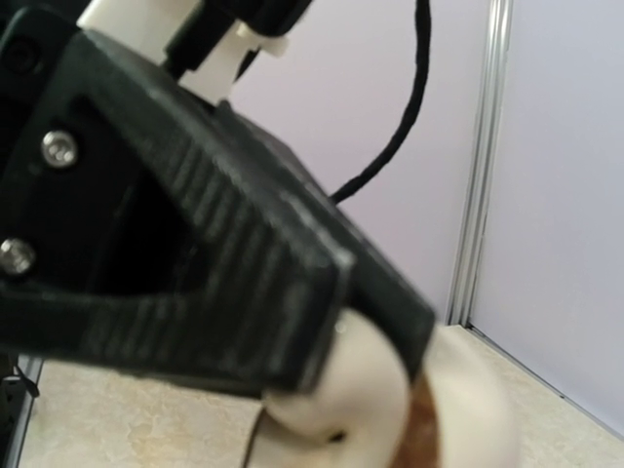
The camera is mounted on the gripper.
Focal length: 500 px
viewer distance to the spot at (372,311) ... 6.2 cm.
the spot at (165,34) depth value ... 11.5 cm.
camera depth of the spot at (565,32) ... 68.6 cm.
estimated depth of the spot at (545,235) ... 75.4 cm.
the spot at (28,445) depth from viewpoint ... 48.0 cm.
